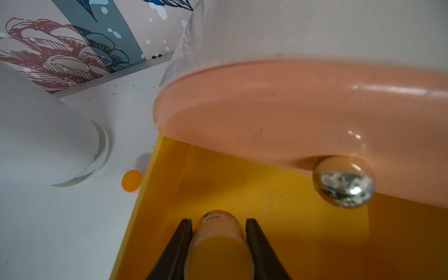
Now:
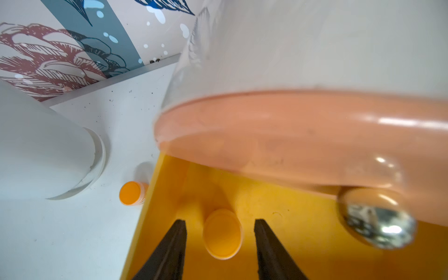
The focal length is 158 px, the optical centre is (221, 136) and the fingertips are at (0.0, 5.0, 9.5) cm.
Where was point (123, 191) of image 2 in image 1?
[126, 179]
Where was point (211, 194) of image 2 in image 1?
[208, 179]
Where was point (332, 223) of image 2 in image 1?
[323, 207]
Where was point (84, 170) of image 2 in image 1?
[88, 158]
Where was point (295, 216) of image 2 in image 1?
[287, 201]
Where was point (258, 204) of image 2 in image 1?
[252, 190]
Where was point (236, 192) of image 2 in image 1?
[232, 178]
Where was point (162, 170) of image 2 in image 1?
[160, 153]
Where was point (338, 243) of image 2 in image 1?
[328, 225]
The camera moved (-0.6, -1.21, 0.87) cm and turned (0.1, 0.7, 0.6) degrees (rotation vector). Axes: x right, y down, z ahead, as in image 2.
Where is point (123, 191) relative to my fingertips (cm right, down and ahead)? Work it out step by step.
Same point in image 1: (126, 179)
Lens distortion: small
With the camera's turn undone = (126, 179) rotated by (-0.1, -0.7, -0.6) degrees = (124, 181)
Parallax in y = 181 - 191 = -10 px
Pixels from centre = 181 - 136 = 45 px
Depth = (focal length * move down - pixels from centre * move ahead) / parallax = (158 * (-1.21) - 45 * 0.87) / (-10) = (-191.18 - 39.15) / (-10) = -230.33 / (-10) = 23.0 cm
Right of the camera ~ -14.2 cm
Down from the camera ~ 7.5 cm
From the fingertips = (right, down, depth) - fingertips = (-14.2, 7.5, 23.0) - (0.0, 5.0, 9.5) = (-14.2, 2.5, 13.5) cm
Between the fingers? no
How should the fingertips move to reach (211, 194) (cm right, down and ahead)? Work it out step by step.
Same point in image 1: (208, 179)
Lens distortion: small, but non-square pixels can throw off triangulation
Depth ~ 16.9 cm
Right of the camera ~ -1.0 cm
Down from the camera ~ 5.8 cm
From the fingertips = (right, down, depth) - fingertips = (-1.0, 5.8, 16.9) - (0.0, 5.0, 9.5) = (-1.0, 0.8, 7.4) cm
Between the fingers? no
